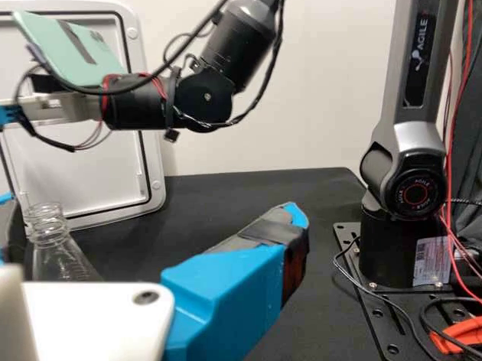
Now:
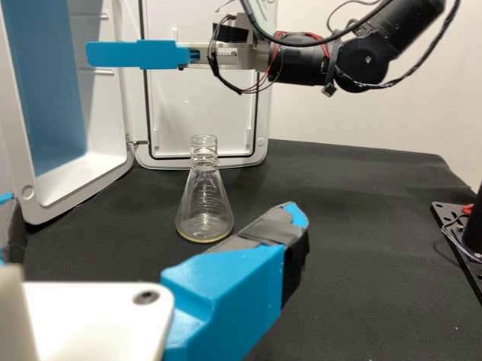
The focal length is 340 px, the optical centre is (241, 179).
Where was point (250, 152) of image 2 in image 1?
[146, 198]
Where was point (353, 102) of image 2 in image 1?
[254, 126]
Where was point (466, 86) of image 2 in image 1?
[355, 98]
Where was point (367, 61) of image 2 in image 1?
[207, 99]
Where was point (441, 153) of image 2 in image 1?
[347, 164]
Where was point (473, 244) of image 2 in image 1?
[369, 271]
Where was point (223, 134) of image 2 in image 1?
[111, 185]
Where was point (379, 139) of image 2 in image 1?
[287, 160]
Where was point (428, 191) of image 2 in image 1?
[333, 210]
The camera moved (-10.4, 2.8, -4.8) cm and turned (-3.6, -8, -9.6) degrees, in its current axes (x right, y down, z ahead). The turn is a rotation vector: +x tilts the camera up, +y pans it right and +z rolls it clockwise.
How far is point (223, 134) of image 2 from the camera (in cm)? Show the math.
In image 1: (111, 185)
Lens distortion: small
Corrected for the turn = (111, 185) rotated by (3.6, 8, 9.6) degrees = (165, 147)
Parallax in x = 165 - 223 = -58 px
Pixels from centre = 165 - 241 = -76 px
Depth = (focal length × move right - pixels from centre × move ahead) / parallax = (340 × (-10.4) - (-76) × (-4.8)) / (-58) = (-3536 - 364.8) / (-58) = -3900.8 / (-58) = 67.3 cm
